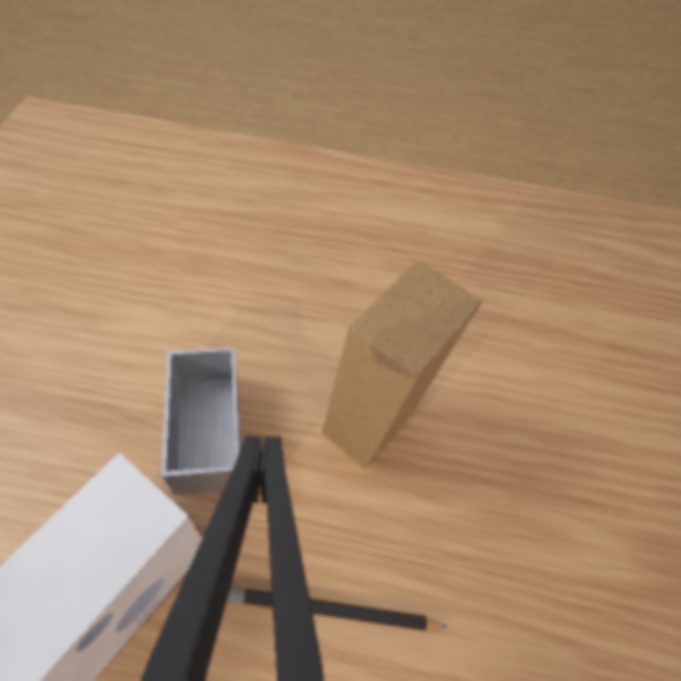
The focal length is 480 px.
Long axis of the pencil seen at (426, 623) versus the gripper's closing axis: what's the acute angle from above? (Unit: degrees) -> About 7°
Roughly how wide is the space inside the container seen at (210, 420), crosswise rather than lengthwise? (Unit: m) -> About 0.046 meters
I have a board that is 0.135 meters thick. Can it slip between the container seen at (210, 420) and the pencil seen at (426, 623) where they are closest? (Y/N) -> N
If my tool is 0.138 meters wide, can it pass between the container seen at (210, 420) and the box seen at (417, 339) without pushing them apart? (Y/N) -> N
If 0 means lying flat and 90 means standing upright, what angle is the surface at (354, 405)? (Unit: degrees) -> About 90°
